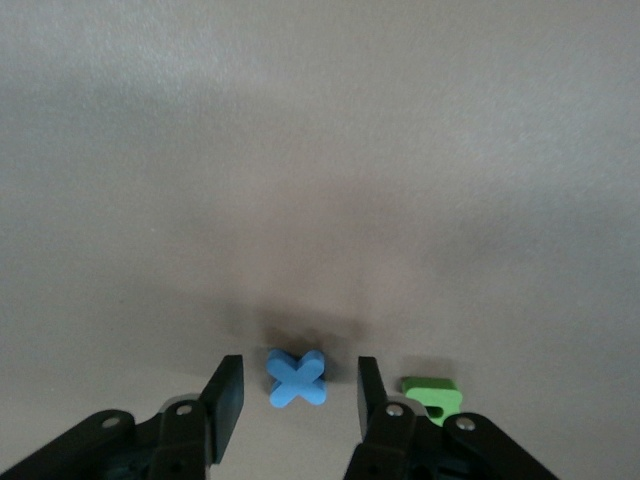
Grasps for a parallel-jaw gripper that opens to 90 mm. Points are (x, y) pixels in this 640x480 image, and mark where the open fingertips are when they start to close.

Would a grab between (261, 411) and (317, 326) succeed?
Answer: Yes

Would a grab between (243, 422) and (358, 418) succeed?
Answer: No

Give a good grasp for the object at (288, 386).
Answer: [[243, 374], [350, 376]]

